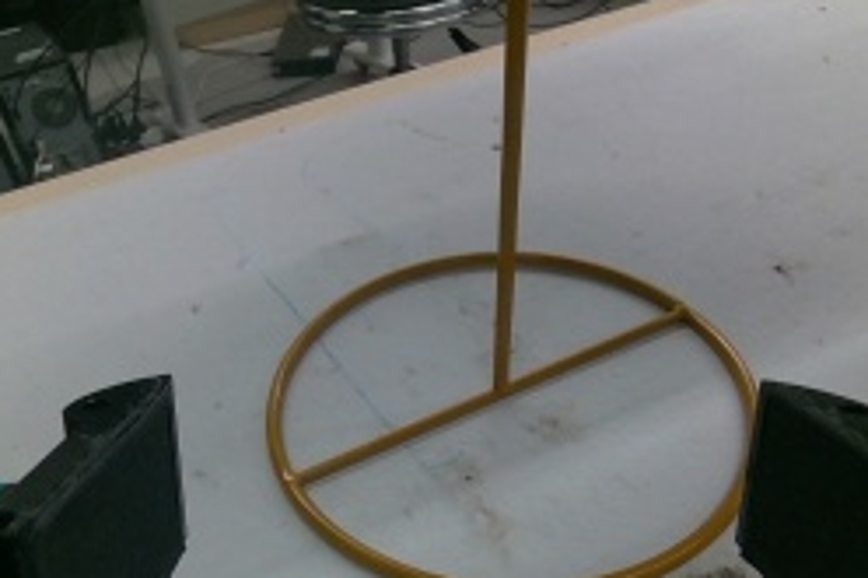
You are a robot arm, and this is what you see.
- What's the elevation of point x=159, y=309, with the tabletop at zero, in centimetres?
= 0.0
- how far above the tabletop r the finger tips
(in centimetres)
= 9.9
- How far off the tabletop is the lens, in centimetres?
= 18.3
